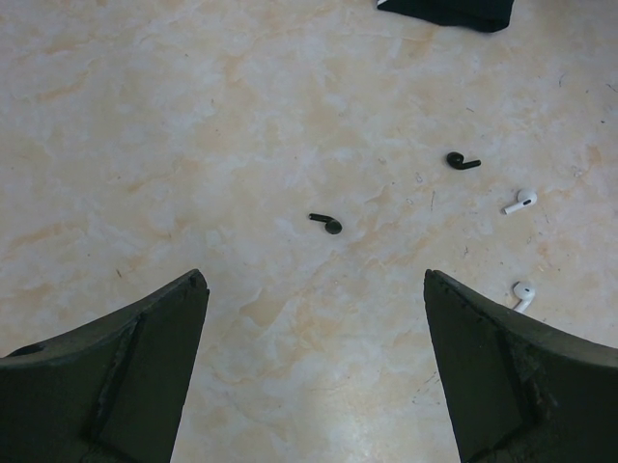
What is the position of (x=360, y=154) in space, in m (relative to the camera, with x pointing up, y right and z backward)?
(0.075, 0.045, -0.364)

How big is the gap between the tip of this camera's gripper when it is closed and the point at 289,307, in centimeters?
19.2

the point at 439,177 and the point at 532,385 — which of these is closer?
the point at 532,385

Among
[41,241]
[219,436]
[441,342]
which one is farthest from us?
[41,241]

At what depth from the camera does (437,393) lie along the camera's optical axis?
1.046 feet

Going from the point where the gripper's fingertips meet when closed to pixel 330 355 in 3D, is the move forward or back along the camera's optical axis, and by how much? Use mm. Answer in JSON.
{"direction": "forward", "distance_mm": 176}

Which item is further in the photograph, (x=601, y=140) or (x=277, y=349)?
(x=601, y=140)

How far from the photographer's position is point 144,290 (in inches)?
13.25

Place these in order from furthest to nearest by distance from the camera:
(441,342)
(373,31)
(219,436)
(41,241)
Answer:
(373,31) → (41,241) → (219,436) → (441,342)

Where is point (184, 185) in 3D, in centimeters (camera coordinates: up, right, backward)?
(4.4, -12.2, -35.7)

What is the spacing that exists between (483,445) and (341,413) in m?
0.241

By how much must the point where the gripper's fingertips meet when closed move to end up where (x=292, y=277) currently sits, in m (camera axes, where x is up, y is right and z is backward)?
(-0.021, -0.021, -0.190)

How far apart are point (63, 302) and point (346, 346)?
255 millimetres

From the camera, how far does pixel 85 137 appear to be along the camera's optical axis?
368 mm

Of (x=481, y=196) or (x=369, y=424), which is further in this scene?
(x=481, y=196)

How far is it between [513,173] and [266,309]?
0.874 ft

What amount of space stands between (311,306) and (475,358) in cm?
23.9

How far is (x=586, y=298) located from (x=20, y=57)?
1.971 ft

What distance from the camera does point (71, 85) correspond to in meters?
0.380

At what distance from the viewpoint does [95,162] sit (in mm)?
362

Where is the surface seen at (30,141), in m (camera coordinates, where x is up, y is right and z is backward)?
(0.089, -0.279, -0.367)

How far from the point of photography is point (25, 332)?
0.329m

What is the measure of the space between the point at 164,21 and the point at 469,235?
1.247 ft

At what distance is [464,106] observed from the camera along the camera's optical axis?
0.374m

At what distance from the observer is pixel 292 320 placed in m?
0.331

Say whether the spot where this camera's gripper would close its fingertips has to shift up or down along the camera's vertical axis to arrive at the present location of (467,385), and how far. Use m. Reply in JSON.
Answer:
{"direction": "down", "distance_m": 0.024}

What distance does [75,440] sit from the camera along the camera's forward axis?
7.0 cm
